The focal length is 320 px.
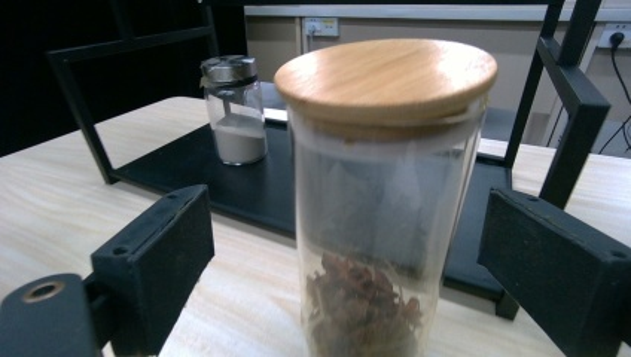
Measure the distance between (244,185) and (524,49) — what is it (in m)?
1.41

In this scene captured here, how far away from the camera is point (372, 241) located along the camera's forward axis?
0.11m

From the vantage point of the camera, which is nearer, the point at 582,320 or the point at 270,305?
the point at 582,320

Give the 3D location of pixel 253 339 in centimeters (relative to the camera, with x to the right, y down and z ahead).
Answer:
(-3.7, 9.7, 19.3)

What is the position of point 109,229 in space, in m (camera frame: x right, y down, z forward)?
(-0.182, 0.045, 0.285)

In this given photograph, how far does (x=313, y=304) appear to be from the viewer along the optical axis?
142 millimetres

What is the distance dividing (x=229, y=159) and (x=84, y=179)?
0.17 meters

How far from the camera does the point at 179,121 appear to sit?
1.689ft

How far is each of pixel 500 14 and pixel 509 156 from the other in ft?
3.91

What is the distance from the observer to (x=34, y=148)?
440 mm

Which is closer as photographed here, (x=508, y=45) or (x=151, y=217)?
(x=151, y=217)

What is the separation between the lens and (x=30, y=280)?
23.7 cm

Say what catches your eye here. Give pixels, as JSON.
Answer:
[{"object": "tall jar", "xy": [384, 185]}]

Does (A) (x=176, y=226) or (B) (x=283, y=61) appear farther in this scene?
(B) (x=283, y=61)

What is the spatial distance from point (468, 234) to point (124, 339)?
0.825 feet

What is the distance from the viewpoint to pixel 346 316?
5.14 inches

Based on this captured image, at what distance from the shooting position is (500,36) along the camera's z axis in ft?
4.21

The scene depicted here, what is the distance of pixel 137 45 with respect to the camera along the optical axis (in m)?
0.34
